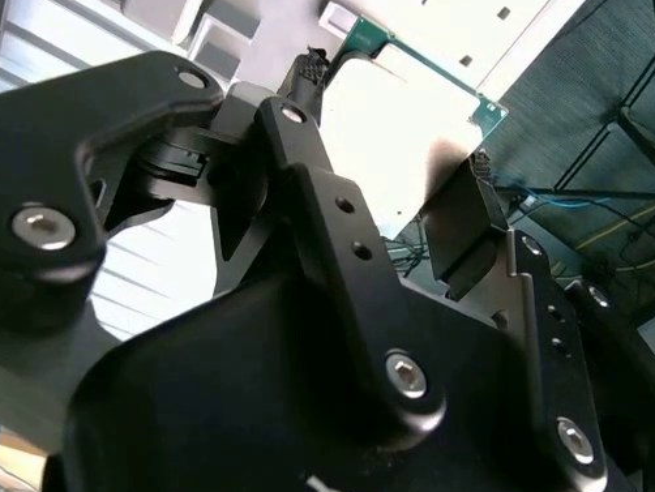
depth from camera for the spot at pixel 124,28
approx. 37.9 centimeters

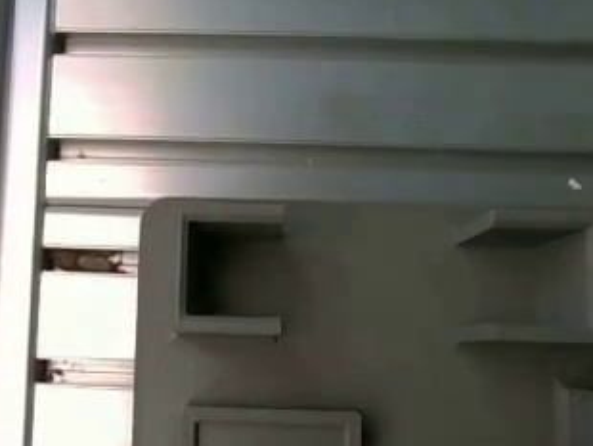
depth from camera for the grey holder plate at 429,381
approx. 26.0 centimeters

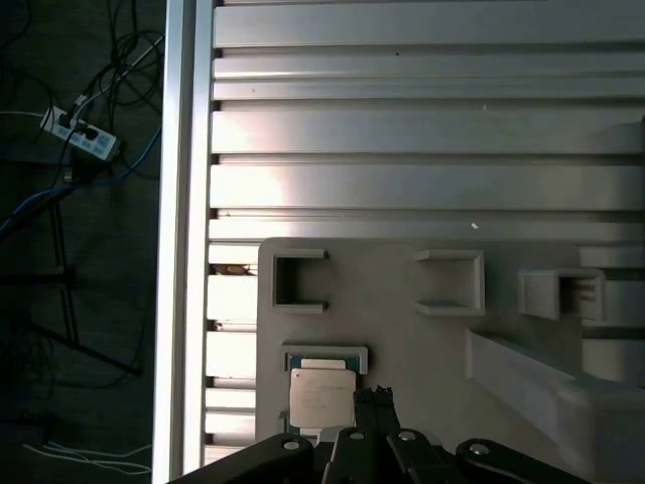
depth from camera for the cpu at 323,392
approx. 25.8 centimeters

